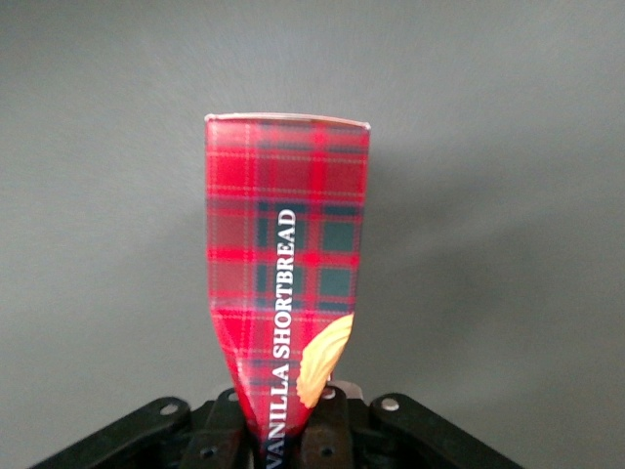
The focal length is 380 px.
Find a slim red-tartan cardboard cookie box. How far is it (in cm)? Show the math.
Location: (287, 173)
Endpoints: (208, 290), (354, 290)
Size in pixels = 354 - 208 = 146 px
True size: about 3.8 cm
Depth = focal length * true size / size in pixels = 380 * 3.8 / 146 = 9.9 cm
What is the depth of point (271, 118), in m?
0.09
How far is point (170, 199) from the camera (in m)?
0.28
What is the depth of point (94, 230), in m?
0.29
